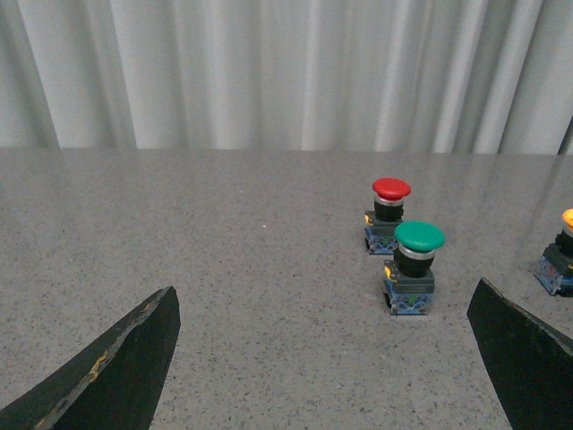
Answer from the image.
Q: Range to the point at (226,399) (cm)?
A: Depth: 23.6 cm.
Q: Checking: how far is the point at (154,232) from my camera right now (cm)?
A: 41.6 cm or so.
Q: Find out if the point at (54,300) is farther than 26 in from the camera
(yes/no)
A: no
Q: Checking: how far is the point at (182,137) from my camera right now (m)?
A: That's 0.696 m.
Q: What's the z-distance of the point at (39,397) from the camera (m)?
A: Depth: 0.061 m.
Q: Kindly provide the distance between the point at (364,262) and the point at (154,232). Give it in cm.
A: My estimate is 24.2 cm.
